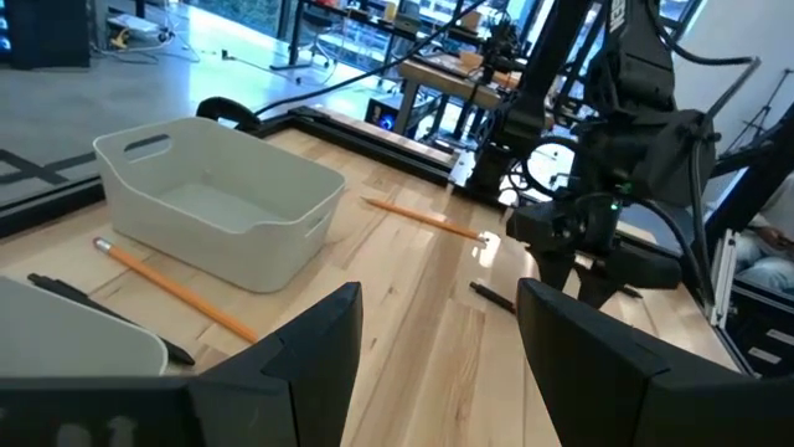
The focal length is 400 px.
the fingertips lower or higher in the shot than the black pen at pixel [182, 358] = higher
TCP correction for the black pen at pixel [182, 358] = 16.1 centimetres to the left / 12.3 centimetres down
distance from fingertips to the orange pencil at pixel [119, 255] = 34.1 centimetres
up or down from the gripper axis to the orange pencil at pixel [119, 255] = down
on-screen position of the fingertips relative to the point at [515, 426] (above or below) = above
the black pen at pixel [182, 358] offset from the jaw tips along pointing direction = 13.2 centimetres
